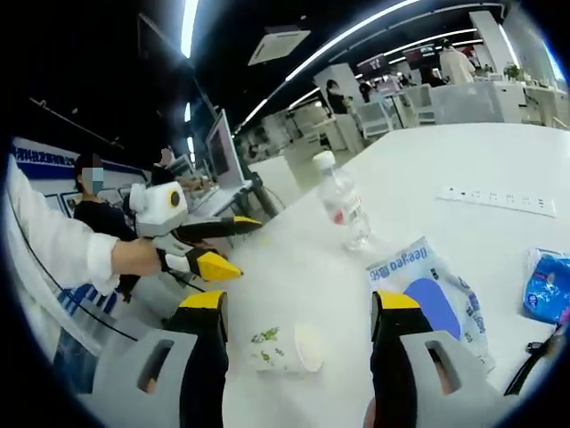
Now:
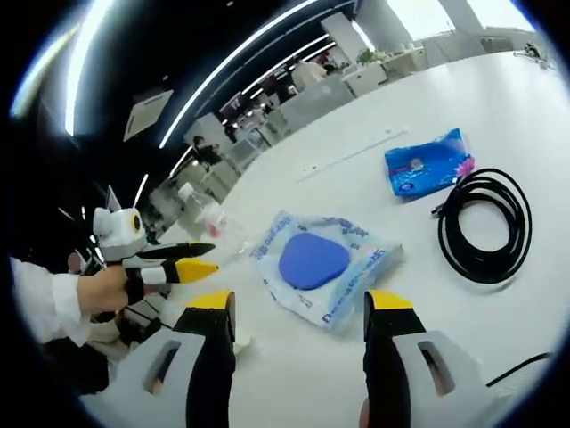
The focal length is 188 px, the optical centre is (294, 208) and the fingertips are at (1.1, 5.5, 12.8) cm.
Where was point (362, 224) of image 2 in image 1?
[485, 317]
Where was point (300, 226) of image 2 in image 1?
[433, 269]
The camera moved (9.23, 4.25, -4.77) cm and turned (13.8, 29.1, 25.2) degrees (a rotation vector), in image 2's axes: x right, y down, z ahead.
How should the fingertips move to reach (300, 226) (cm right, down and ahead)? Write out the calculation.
In image 1: (433, 269)
Lens distortion: too large to triangulate
Depth ≈ 28.8 cm
Right of the camera = (x - centre x) × depth / focal length = (300 - 294) × 28.8 / 188 = 0.9 cm
Down from the camera = (y - centre y) × depth / focal length = (226 - 208) × 28.8 / 188 = 2.8 cm
From the fingertips = (right, down, depth) - fingertips = (0.9, 2.8, 28.8) - (1.1, 5.5, 12.8) = (-0.2, -2.7, 16.0) cm
If I closed now, would that point be between the fingertips? no
